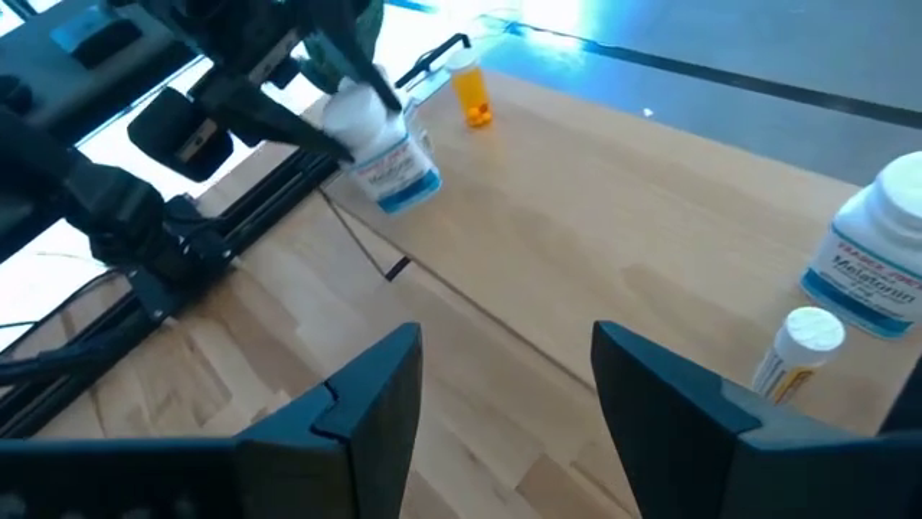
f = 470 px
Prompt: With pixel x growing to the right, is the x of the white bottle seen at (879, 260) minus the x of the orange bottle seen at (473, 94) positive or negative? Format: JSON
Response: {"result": "positive"}

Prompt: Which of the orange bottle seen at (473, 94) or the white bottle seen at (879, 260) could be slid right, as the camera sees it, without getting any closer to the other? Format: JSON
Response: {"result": "the white bottle"}

